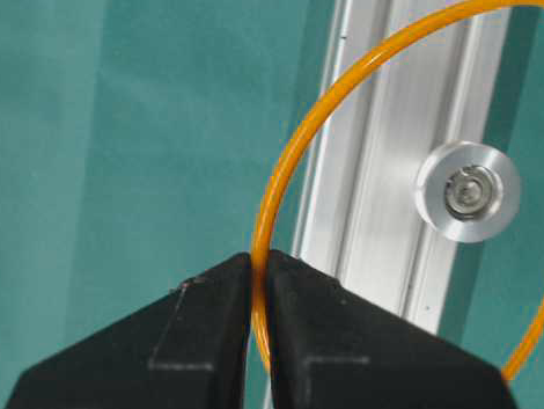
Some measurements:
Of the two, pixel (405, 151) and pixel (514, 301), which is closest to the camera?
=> Pixel (405, 151).
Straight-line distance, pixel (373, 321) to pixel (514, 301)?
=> 9.8 in.
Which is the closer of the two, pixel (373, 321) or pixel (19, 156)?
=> Pixel (373, 321).
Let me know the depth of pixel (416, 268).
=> 11.7 in.
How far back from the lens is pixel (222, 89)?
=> 11.9 in.
